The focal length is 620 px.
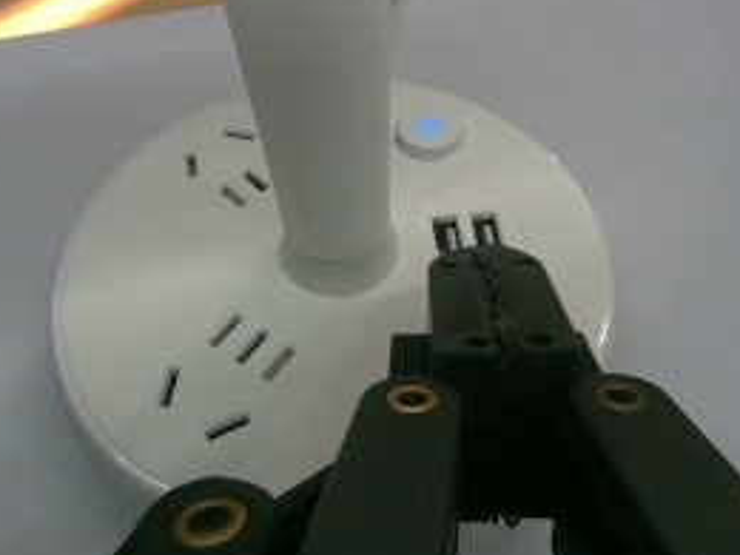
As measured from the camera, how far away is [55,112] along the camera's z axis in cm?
20.7

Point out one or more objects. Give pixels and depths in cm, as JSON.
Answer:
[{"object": "stem", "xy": [308, 95], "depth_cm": 8.9}]

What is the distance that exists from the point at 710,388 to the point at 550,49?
13.4 centimetres

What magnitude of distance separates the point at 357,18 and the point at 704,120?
0.161 meters

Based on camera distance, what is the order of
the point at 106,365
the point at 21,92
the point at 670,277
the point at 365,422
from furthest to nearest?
the point at 21,92 → the point at 670,277 → the point at 106,365 → the point at 365,422

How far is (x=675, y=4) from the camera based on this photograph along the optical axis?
0.232 meters

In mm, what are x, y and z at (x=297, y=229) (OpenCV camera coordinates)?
(-13, -9, 117)

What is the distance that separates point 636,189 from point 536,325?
118mm

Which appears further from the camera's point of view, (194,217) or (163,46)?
(163,46)

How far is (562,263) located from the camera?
12.9 centimetres

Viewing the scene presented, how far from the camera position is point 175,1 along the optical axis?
0.904 feet

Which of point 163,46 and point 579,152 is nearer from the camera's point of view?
point 579,152

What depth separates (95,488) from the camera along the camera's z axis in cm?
13.8

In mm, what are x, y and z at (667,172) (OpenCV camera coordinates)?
(91, -32, 182)

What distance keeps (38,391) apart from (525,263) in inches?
4.69

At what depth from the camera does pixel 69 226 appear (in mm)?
180

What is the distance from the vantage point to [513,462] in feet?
0.259

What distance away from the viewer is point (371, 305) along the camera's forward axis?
12.4 cm
